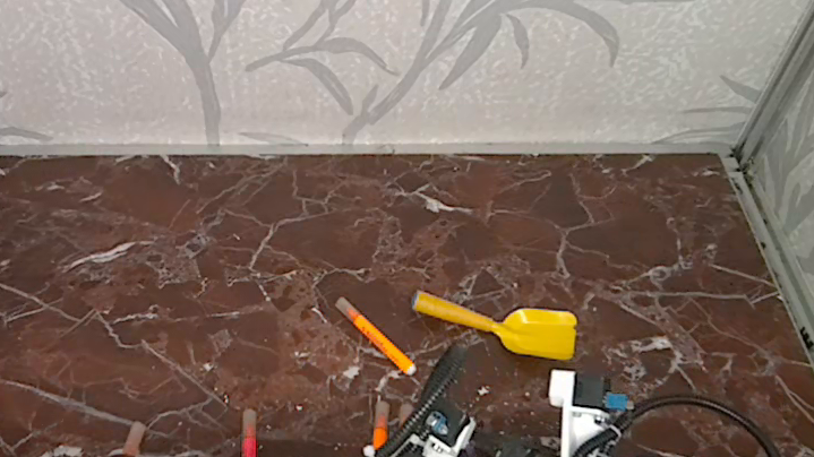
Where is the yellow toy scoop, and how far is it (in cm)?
(534, 332), 103.5 cm
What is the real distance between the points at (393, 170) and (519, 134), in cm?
21.0
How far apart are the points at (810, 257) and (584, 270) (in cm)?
33.2
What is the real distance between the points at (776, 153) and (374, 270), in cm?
63.6
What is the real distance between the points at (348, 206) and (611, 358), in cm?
39.9
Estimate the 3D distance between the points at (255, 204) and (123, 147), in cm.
24.5
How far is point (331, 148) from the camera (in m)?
1.271
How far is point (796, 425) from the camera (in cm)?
96.6
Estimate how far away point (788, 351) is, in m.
1.027
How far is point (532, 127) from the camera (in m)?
1.262
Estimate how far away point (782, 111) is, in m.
1.181
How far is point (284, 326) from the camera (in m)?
1.048
